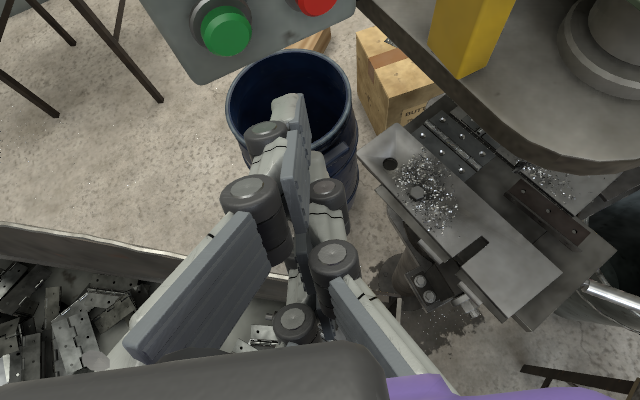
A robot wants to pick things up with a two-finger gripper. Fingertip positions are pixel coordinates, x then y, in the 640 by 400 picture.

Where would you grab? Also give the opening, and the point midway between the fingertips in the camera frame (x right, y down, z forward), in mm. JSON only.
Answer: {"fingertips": [[398, 187], [436, 201]], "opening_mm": 38, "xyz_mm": [94, -5, 342]}

